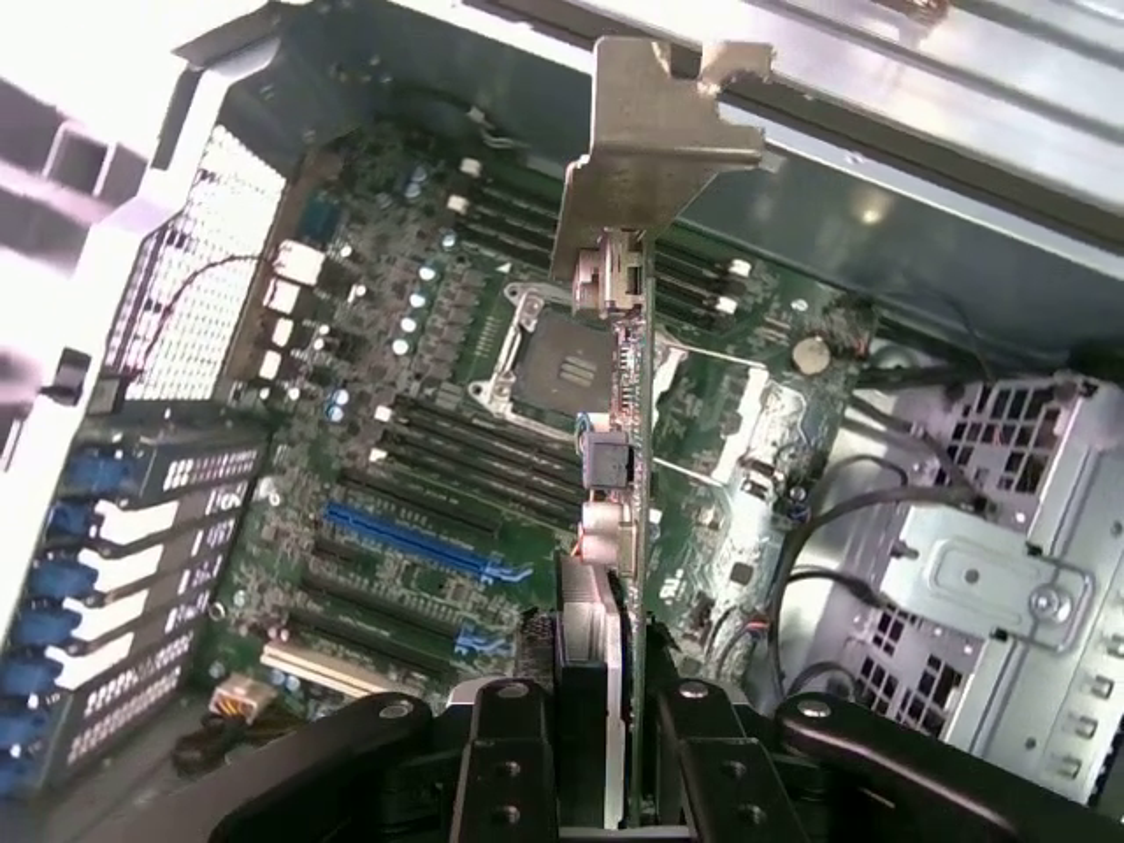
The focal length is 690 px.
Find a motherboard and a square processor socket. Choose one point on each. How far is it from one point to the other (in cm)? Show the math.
Motherboard: at (427, 396), depth ~ 37.0 cm
Square processor socket: at (568, 359), depth ~ 36.7 cm
Offset across the image ~ 7.7 cm
Depth offset = 37.0 - 36.7 = 0.3 cm
Distance = sqrt(offset across the image**2 + depth offset**2) = sqrt(7.7**2 + 0.3**2) = 7.7 cm
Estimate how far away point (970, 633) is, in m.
0.295
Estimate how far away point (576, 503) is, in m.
0.368
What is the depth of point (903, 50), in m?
0.380
